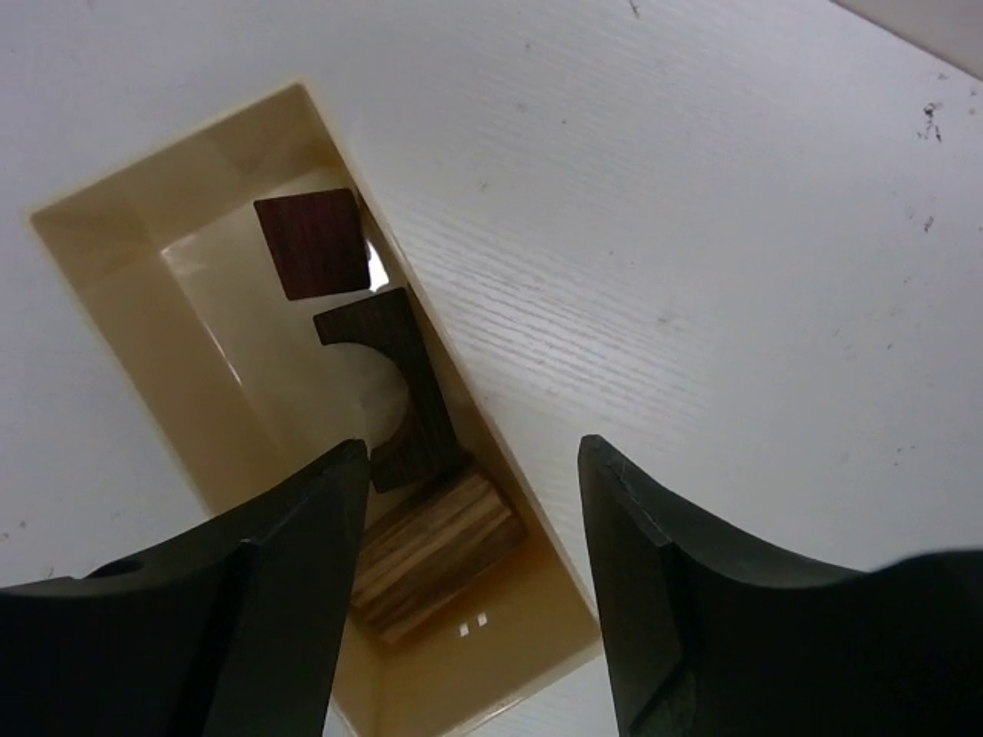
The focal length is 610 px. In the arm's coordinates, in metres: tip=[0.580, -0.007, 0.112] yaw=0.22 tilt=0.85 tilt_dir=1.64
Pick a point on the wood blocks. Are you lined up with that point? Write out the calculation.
Wood blocks: at (420, 423)
Going straight down, the gripper lands at: (453, 426)
Error right in the picture ~ -0.011 m
Error up in the picture ~ 0.001 m
Picture right, in the arm's axes = (cos(yaw), sin(yaw)) = (cos(0.22), sin(0.22)) = (0.976, 0.218)
Picture up, in the arm's axes = (-sin(yaw), cos(yaw)) = (-0.218, 0.976)
Move = error right * picture right + error up * picture up = -0.011 * (0.976, 0.218) + 0.001 * (-0.218, 0.976) = (-0.011, -0.001) m
Target = tip + move = (0.580, -0.007) + (-0.011, -0.001) = (0.569, -0.008) m
Distance to move = sqrt((-0.011)**2 + (-0.001)**2) = 0.011 m
Lined up (within 0.02 m)? 0.011 < 0.02, so yes
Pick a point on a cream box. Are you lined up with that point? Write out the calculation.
Cream box: at (139, 231)
Going straight down, the gripper lands at: (453, 426)
Error right in the picture ~ -0.102 m
Error up in the picture ~ 0.066 m
Picture right, in the arm's axes = (cos(yaw), sin(yaw)) = (cos(0.22), sin(0.22)) = (0.976, 0.218)
Picture up, in the arm's axes = (-sin(yaw), cos(yaw)) = (-0.218, 0.976)
Move = error right * picture right + error up * picture up = -0.102 * (0.976, 0.218) + 0.066 * (-0.218, 0.976) = (-0.114, 0.042) m
Target = tip + move = (0.580, -0.007) + (-0.114, 0.042) = (0.466, 0.035) m
Distance to move = sqrt((-0.114)**2 + 0.042**2) = 0.121 m
Lined up (within 0.02 m)? 0.121 >= 0.02, so no
